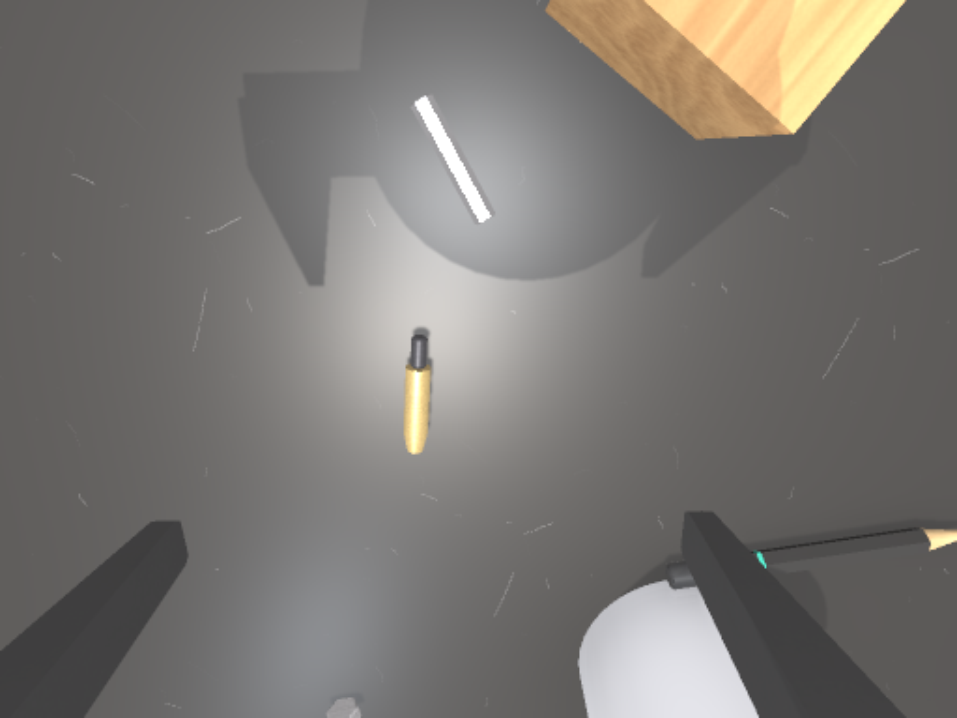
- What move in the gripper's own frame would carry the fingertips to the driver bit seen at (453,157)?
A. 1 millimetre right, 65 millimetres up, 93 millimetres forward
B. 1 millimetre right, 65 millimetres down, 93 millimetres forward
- A. 1 millimetre right, 65 millimetres up, 93 millimetres forward
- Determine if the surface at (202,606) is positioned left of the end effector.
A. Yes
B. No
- A. Yes
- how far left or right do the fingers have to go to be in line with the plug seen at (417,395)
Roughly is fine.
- 12 millimetres left
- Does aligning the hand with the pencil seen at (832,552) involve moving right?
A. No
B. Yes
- B. Yes
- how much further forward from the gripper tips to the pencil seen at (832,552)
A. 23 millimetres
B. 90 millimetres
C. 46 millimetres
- B. 90 millimetres
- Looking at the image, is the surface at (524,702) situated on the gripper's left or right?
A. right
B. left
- A. right
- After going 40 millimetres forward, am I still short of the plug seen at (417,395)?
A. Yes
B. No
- A. Yes
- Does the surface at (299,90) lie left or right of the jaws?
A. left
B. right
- A. left
